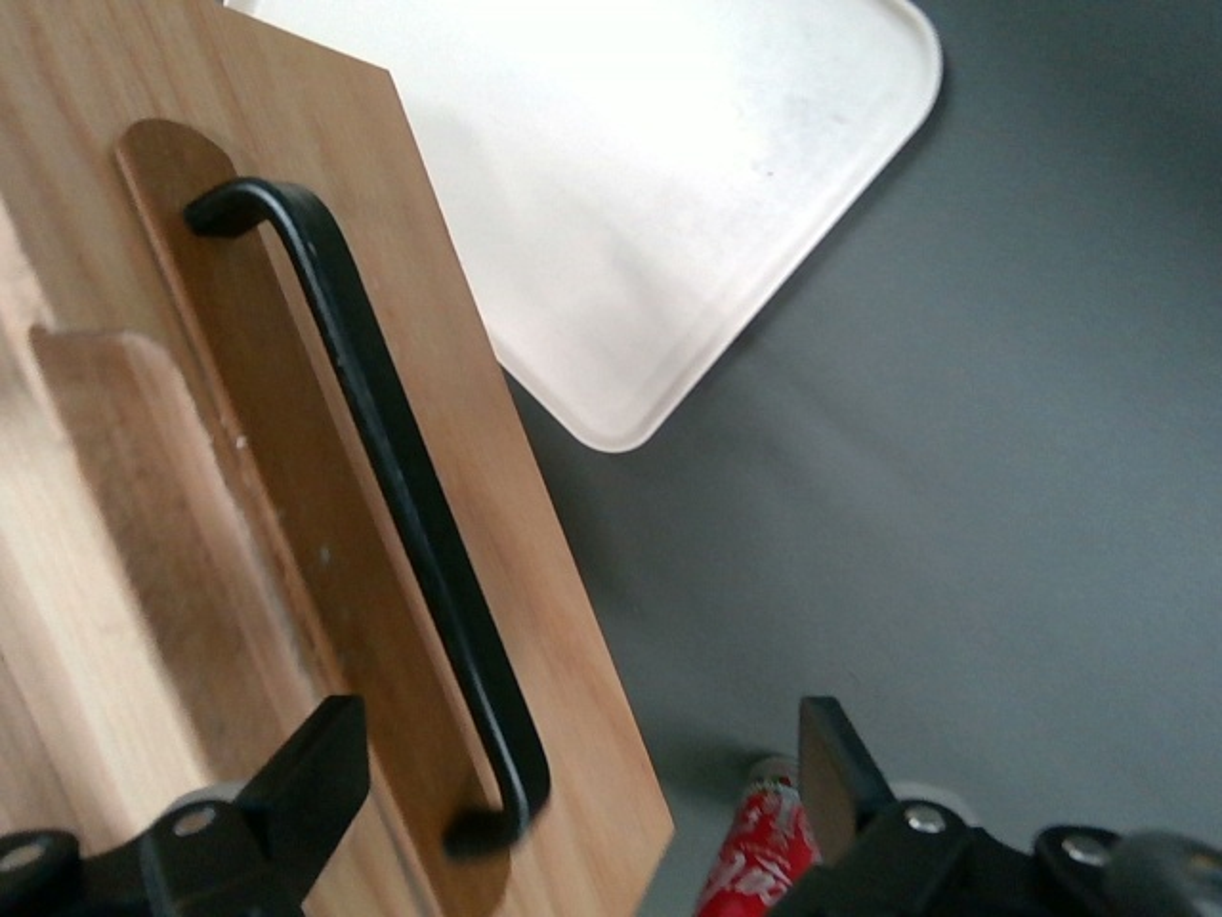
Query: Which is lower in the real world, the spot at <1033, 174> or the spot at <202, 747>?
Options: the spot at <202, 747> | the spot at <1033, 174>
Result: the spot at <1033, 174>
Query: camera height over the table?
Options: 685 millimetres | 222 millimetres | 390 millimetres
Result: 390 millimetres
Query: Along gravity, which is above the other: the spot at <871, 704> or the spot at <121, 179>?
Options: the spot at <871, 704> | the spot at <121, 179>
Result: the spot at <121, 179>
